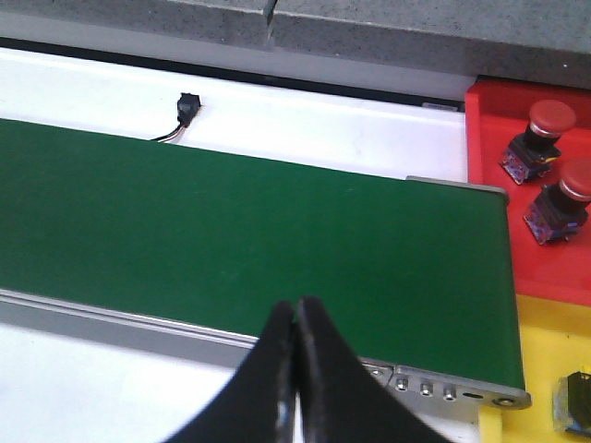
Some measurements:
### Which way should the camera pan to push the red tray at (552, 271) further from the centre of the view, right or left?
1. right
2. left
2. left

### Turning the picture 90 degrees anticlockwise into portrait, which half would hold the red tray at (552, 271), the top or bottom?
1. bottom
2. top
2. top

